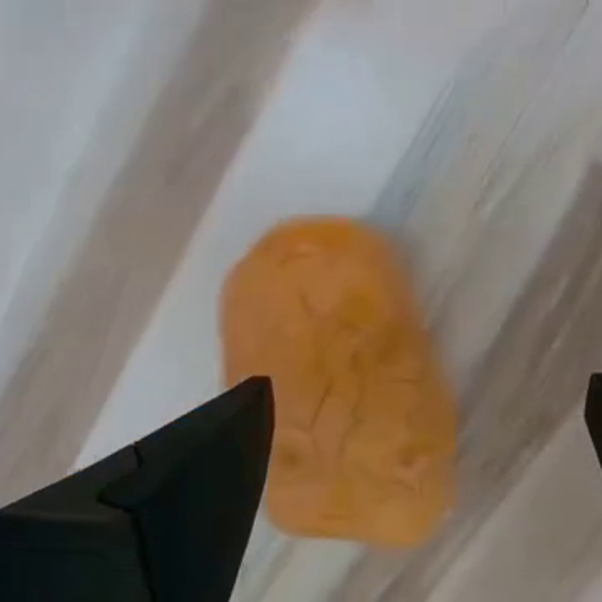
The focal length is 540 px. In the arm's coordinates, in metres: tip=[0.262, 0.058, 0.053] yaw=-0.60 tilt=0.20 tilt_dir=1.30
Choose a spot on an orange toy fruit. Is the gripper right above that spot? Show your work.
Orange toy fruit: pixel (338, 383)
Going straight down, the gripper lands at: (428, 371)
Gap right in the picture ≈ -0.020 m
Gap up in the picture ≈ -0.001 m
Picture right, in the arm's axes = (cos(yaw), sin(yaw)) = (cos(-0.60), sin(-0.60)) = (0.825, -0.565)
Picture up, in the arm's axes = (-sin(yaw), cos(yaw)) = (0.565, 0.825)
Move = gap right × picture right + gap up × picture up = -0.020 × (0.825, -0.565) + (-0.001) × (0.565, 0.825) = (-0.017, 0.010) m
Goal = tip + move = (0.262, 0.058) + (-0.017, 0.010) = (0.245, 0.068) m
Distance to move = √((-0.017)² + 0.010²) = 0.01972 m
Lined up (within 0.02 m)? 0.01972 < 0.02, so yes
